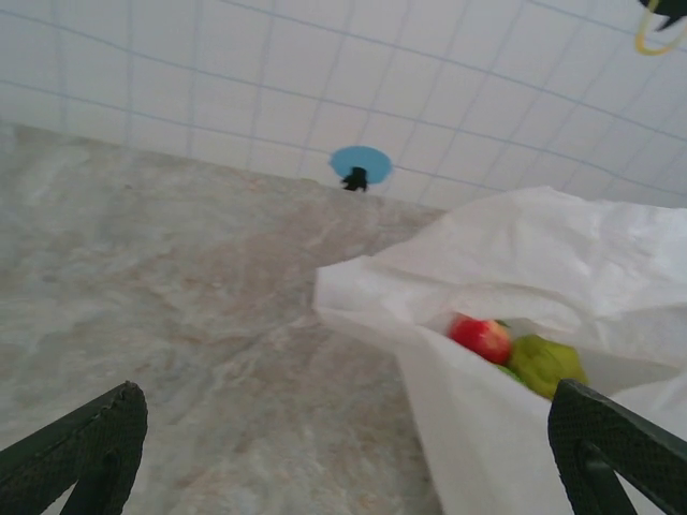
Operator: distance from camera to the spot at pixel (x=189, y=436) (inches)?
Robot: 11.9
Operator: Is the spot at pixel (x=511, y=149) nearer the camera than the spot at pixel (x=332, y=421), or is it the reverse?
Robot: spot at pixel (x=332, y=421)
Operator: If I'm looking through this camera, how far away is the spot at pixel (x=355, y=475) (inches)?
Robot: 12.5
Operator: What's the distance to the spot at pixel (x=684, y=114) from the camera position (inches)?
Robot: 22.9
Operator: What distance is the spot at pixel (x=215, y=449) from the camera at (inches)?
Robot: 11.8
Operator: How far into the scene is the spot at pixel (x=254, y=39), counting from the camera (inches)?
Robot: 18.5
